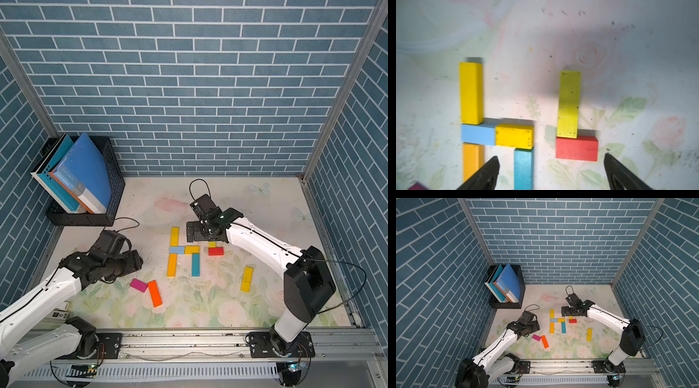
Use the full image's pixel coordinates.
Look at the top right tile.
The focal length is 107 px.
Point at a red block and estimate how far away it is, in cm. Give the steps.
Position in the image: (576, 148)
Edge pixels: (556, 146), (598, 149)
Size in pixels = √((598 - 556)² + (149 - 146)²) = 42 px
Physical size ≈ 5.9 cm
Depth = focal length · physical size / size in pixels = 107 · 5.9 / 42 = 15.0 cm
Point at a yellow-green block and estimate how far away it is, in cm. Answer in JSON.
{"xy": [569, 105], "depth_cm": 15.0}
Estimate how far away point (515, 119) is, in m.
0.18
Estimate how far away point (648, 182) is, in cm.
15.9
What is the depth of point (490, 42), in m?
0.17
